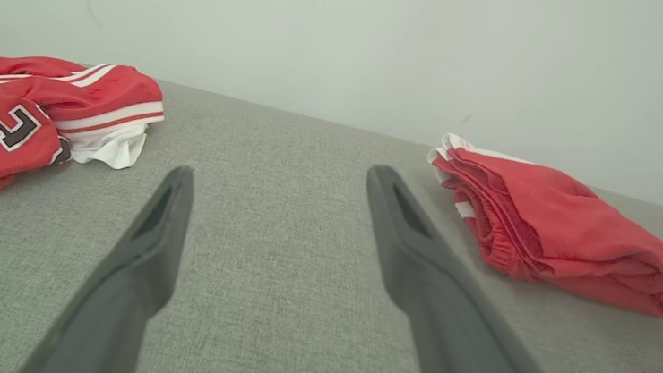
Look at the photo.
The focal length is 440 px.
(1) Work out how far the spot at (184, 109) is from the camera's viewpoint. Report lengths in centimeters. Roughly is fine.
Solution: 43 cm
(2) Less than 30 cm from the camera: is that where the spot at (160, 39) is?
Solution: no
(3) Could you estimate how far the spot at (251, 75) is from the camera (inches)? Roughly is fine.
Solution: 26 in
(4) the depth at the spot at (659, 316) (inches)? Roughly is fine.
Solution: 13 in
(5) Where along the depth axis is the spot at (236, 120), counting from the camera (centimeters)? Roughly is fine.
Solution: 43 cm
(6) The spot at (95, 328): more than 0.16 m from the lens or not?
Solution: no
